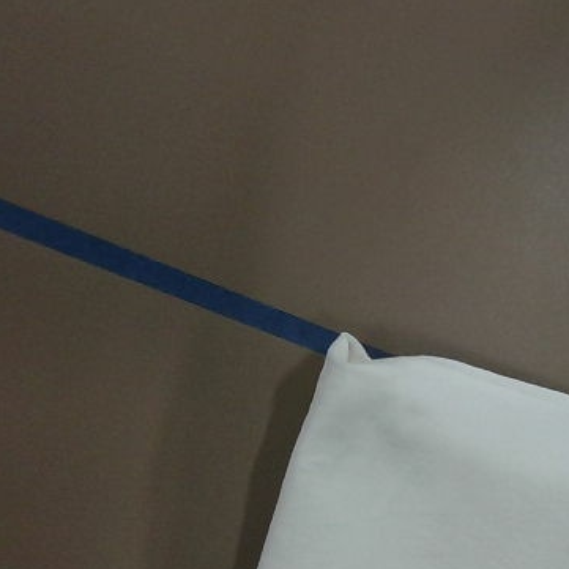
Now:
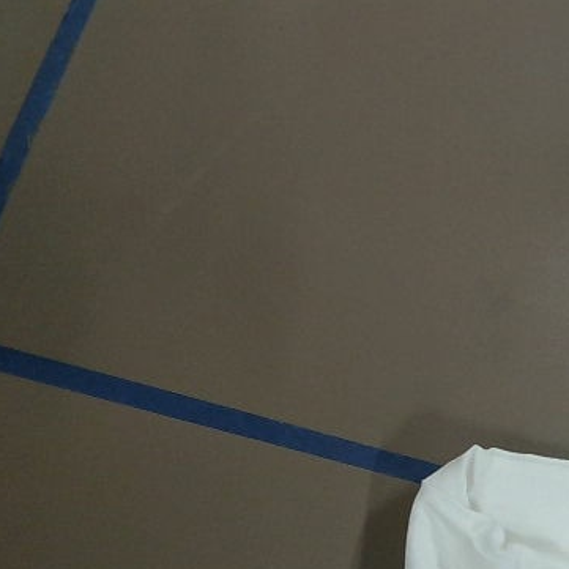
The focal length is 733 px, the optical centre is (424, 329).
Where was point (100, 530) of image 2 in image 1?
out of view
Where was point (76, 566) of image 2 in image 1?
out of view
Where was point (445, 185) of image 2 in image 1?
[361, 16]
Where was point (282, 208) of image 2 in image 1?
[163, 14]
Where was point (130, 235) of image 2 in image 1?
out of view
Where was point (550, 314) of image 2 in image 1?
[466, 178]
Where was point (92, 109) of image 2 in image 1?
out of view
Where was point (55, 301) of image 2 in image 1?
out of view
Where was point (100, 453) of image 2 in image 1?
out of view
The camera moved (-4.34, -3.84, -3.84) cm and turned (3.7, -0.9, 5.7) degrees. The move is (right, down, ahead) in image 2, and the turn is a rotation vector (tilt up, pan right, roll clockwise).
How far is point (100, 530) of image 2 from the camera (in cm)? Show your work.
Match in image 1: out of view, so can't triangulate
Depth ≈ 28.3 cm
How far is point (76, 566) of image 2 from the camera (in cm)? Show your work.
Match in image 1: out of view, so can't triangulate
Depth ≈ 27.8 cm
